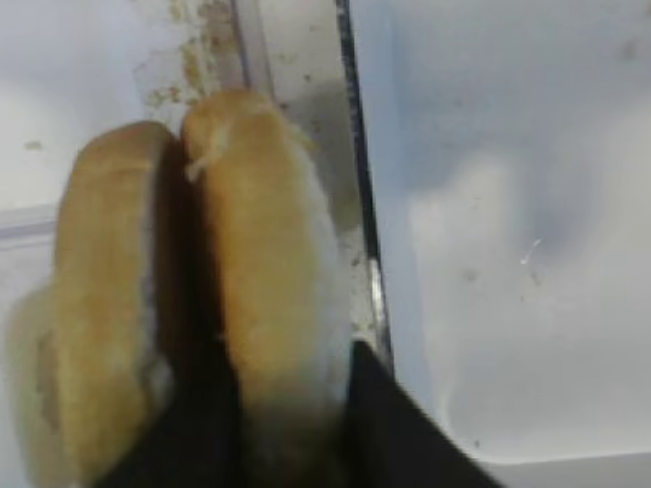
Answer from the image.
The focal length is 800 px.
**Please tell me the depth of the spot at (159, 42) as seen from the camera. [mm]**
172

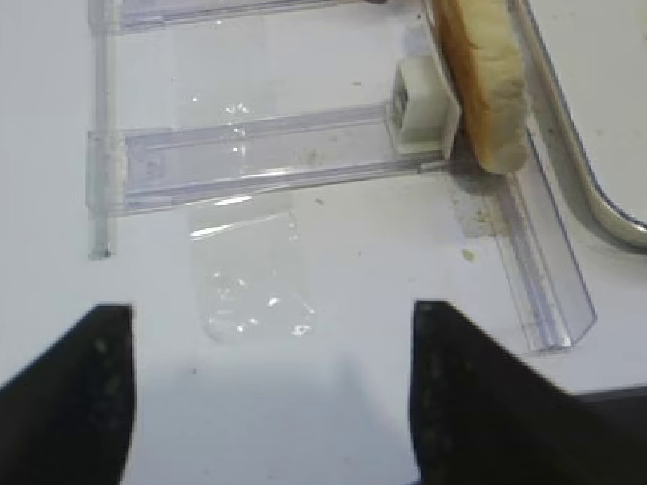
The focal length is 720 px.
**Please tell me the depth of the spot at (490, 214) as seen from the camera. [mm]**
304

